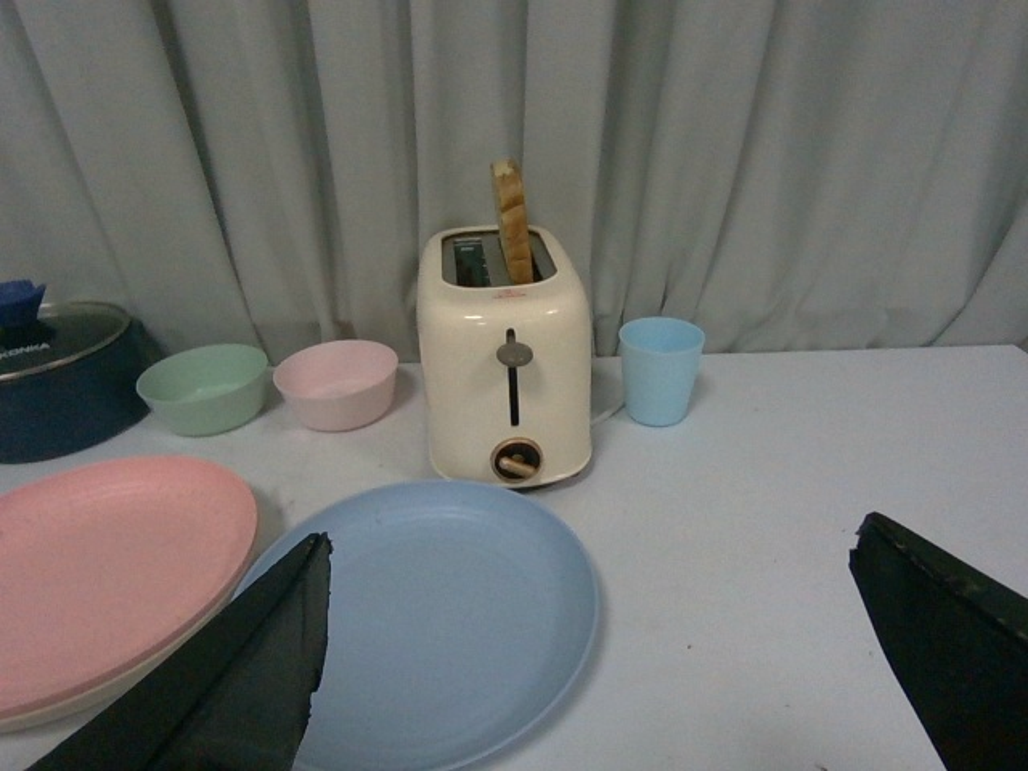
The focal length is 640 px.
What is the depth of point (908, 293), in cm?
68.1
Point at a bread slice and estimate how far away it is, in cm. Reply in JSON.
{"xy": [508, 191], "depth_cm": 47.7}
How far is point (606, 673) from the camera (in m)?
0.374
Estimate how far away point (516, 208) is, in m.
0.483
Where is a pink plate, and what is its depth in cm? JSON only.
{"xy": [122, 553], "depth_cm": 46.5}
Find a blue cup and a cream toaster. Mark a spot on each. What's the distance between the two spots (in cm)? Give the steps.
Blue cup: at (651, 362), depth ~ 56.0 cm
Cream toaster: at (505, 344), depth ~ 44.4 cm
Gap in the image plane ~ 12.6 cm
Depth gap = 56.0 - 44.4 = 11.6 cm
Distance = sqrt(gap in the image plane**2 + depth gap**2) = sqrt(12.6**2 + 11.6**2) = 17.1 cm
